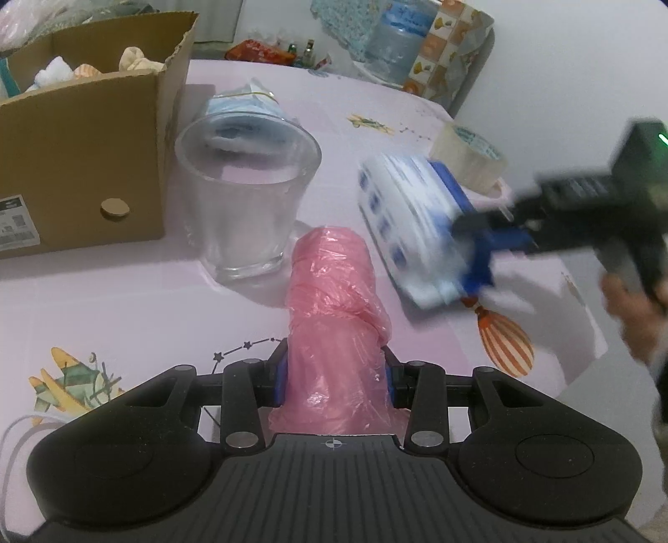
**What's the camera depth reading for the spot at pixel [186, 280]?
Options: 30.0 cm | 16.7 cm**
16.7 cm

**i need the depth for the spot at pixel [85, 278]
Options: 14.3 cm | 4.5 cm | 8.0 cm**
14.3 cm

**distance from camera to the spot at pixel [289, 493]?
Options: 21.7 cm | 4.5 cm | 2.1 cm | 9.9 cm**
4.5 cm

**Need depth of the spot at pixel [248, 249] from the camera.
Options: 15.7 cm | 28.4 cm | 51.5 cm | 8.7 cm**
15.7 cm

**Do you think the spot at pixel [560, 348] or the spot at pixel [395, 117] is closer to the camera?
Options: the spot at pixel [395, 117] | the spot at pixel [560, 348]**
the spot at pixel [560, 348]

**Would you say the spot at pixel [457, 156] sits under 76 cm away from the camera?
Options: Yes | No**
Yes

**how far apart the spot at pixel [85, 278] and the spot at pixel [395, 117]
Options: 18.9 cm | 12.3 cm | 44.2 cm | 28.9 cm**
44.2 cm

